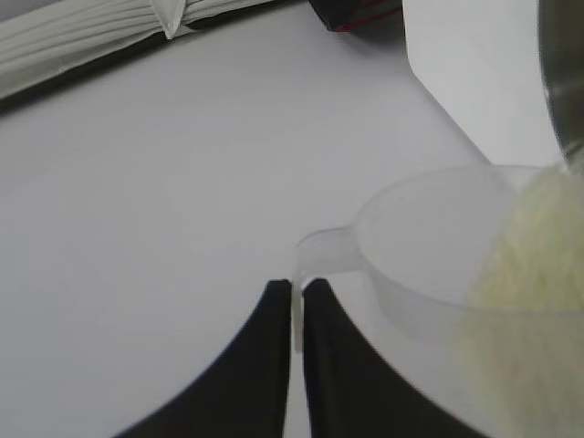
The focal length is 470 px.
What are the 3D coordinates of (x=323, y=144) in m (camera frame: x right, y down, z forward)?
(0.036, -0.087, 0.655)

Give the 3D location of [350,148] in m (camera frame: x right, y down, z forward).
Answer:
(0.072, -0.080, 0.643)

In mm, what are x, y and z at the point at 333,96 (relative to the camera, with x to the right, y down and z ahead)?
(54, -168, 719)

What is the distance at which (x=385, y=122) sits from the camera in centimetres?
66.4

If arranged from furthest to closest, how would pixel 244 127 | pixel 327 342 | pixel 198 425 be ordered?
1. pixel 244 127
2. pixel 327 342
3. pixel 198 425

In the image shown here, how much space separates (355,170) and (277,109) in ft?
0.587

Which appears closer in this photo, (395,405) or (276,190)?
(395,405)

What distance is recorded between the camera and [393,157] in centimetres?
62.0

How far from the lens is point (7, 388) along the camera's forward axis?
0.493m

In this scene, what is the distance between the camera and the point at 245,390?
7.2cm

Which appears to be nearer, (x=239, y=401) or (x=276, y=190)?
(x=239, y=401)

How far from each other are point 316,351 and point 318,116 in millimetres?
628

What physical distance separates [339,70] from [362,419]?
2.431 feet

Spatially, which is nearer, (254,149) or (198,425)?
(198,425)

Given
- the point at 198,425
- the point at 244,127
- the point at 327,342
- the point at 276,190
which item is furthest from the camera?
the point at 244,127

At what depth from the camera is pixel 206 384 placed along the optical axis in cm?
7.5

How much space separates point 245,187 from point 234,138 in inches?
4.03

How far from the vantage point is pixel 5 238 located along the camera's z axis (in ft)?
2.050

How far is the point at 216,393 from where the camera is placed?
0.234 ft

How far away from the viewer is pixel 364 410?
66mm

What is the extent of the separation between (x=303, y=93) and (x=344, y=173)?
18.7cm

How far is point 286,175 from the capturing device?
0.626m
